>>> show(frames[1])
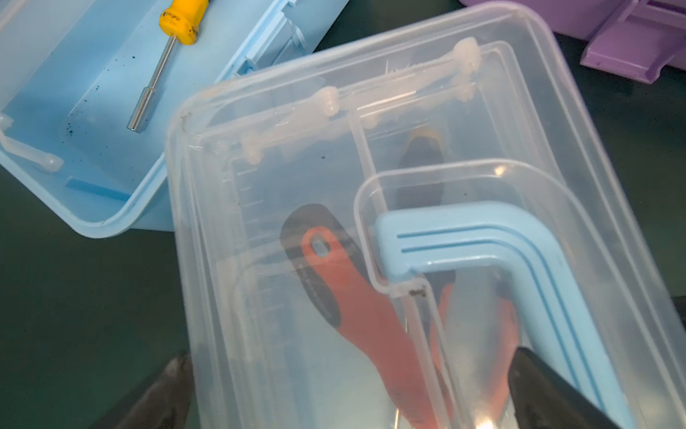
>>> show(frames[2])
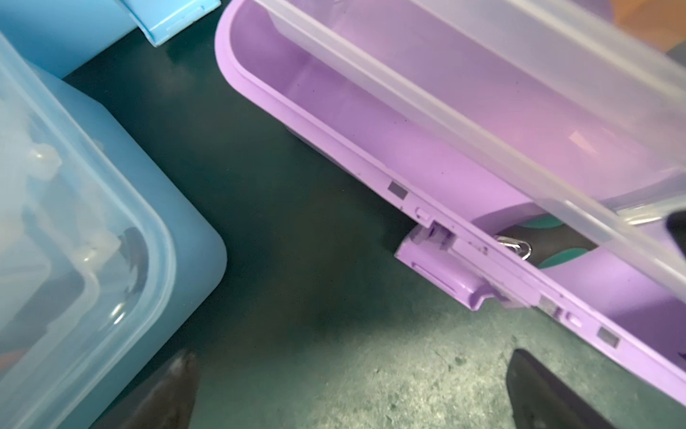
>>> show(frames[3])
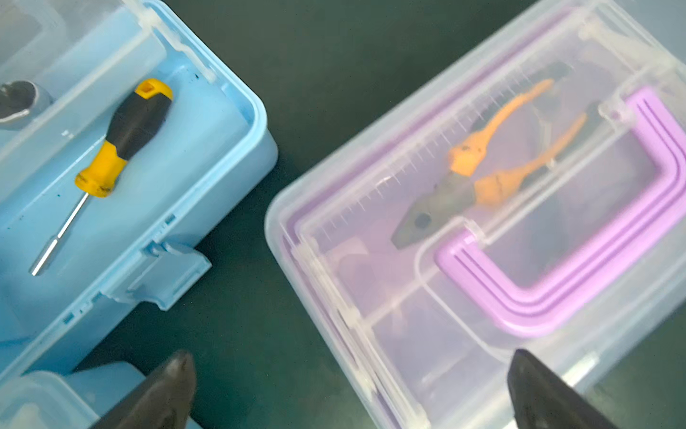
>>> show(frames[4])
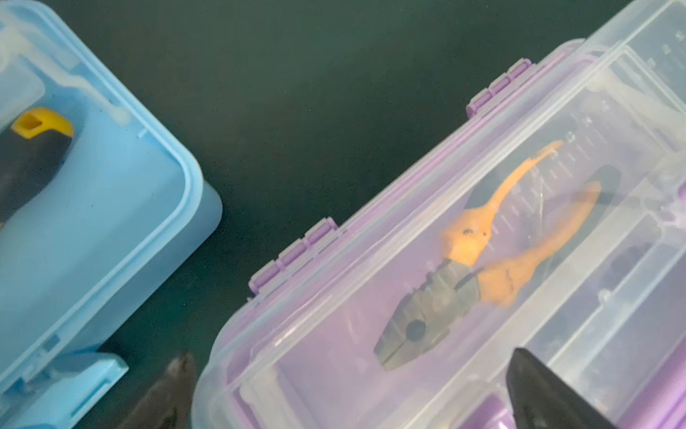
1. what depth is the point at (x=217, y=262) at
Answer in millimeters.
220 millimeters.
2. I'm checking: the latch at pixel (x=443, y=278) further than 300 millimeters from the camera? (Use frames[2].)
No.
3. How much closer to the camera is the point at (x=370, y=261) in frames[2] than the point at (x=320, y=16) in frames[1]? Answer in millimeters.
42 millimeters.
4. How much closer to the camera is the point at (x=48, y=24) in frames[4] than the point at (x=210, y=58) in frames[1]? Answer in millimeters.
84 millimeters.
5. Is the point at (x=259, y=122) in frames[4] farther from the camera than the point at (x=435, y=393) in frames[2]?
Yes.
